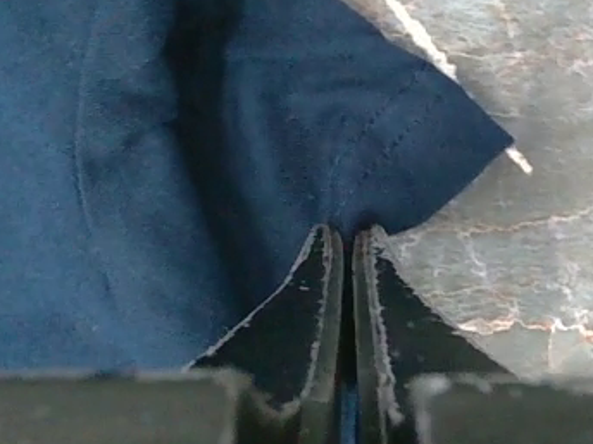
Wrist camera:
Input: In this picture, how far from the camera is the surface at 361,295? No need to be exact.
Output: 11 centimetres
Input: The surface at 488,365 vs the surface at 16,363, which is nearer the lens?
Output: the surface at 488,365
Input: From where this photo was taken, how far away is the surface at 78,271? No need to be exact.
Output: 16 centimetres
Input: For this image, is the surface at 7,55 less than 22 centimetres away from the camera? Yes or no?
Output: yes
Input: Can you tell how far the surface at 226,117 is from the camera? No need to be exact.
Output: 15 centimetres
